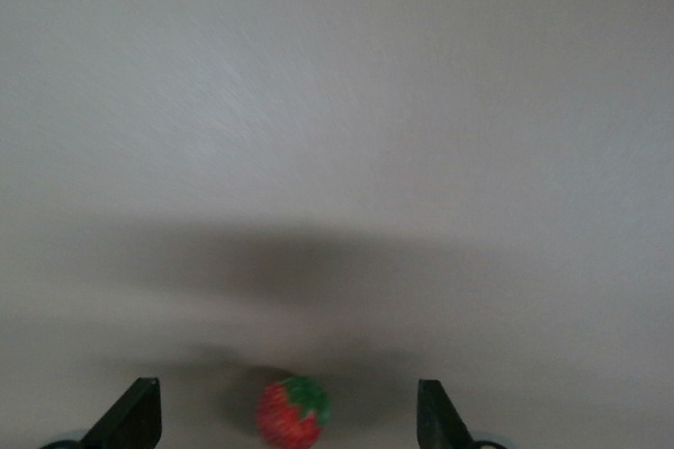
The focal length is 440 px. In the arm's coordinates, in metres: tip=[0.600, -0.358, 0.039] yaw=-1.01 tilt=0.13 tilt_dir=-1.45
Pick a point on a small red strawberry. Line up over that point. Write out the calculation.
Small red strawberry: pixel (293, 413)
Where the gripper would land: (284, 338)
Gap right in the image: about 0.002 m
Gap up in the image: about -0.026 m
Image right, in the arm's axes = (cos(yaw), sin(yaw)) = (cos(-1.01), sin(-1.01)) = (0.532, -0.847)
Image up, in the arm's axes = (-sin(yaw), cos(yaw)) = (0.847, 0.532)
Move = gap right * image right + gap up * image up = 0.002 * (0.532, -0.847) + (-0.026) * (0.847, 0.532) = (-0.021, -0.016) m
Target = tip + move = (0.600, -0.358) + (-0.021, -0.016) = (0.579, -0.374) m
Distance to move = sqrt((-0.021)^2 + (-0.016)^2) = 0.026 m
Lined up before the move (within 0.02 m)? 0.026 >= 0.02, so no
